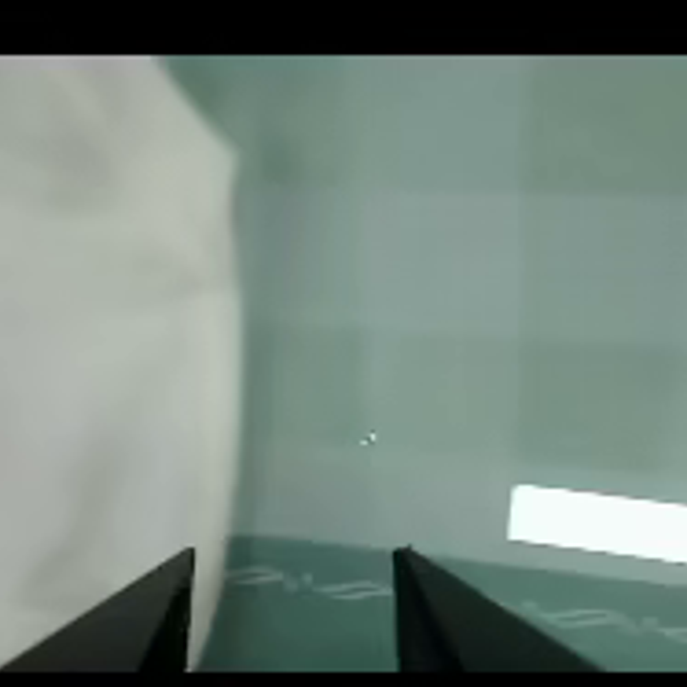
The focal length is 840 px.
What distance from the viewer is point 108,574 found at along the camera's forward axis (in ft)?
0.94

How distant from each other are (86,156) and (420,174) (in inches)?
3.54

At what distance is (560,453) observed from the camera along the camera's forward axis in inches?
9.98

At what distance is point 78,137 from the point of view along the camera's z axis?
22.7 cm

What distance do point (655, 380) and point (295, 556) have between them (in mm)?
125

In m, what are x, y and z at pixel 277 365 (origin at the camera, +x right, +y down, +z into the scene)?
(-0.020, 0.007, 0.250)

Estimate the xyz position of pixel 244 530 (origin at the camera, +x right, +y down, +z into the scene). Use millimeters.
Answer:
(-33, 62, 275)

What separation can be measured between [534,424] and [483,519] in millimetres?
36

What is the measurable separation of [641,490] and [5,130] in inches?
8.23

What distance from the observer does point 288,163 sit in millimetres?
226

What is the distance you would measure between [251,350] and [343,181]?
56 millimetres

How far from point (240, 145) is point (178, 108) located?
0.061 ft

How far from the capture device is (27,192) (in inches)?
9.25

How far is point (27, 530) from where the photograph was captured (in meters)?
0.28

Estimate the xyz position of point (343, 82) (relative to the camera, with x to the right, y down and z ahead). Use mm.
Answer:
(0, -65, 217)

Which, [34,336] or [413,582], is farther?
[34,336]

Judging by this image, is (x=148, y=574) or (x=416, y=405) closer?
(x=148, y=574)

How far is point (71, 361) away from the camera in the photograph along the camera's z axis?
10.06 inches

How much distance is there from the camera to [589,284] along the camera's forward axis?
234 millimetres

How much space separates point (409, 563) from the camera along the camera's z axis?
0.598 feet
